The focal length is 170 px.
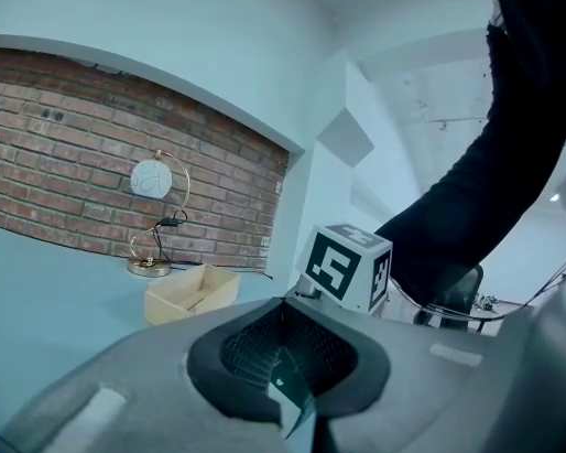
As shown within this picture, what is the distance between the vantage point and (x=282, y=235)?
0.87 m

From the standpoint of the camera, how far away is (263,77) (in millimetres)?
605

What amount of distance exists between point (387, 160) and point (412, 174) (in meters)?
1.83

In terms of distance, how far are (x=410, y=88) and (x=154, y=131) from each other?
2.80m

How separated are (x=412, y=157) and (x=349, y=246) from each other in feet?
13.46

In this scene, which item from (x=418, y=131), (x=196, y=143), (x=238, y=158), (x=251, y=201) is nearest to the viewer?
(x=196, y=143)

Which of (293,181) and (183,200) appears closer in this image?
(183,200)

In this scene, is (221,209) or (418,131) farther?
(418,131)

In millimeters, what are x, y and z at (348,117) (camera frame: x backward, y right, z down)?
(-710, 330, -550)

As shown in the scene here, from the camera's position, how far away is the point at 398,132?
2097 millimetres

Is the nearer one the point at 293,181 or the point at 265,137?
the point at 265,137

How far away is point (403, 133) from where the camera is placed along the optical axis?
7.699 ft

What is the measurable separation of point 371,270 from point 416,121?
330.0 centimetres

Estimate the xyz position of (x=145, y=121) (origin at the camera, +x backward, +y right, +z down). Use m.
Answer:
(-0.460, -0.522, -0.391)

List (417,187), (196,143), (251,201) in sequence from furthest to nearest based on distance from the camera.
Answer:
1. (417,187)
2. (251,201)
3. (196,143)

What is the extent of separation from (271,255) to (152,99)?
90.9cm

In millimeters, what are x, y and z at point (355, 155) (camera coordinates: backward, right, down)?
(-951, 457, -447)

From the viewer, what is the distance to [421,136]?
225.3 cm

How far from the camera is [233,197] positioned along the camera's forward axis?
750 mm

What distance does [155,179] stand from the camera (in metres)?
0.41

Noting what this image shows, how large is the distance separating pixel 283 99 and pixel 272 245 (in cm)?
76.1

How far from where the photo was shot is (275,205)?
91.9cm

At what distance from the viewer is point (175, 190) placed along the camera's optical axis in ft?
1.91
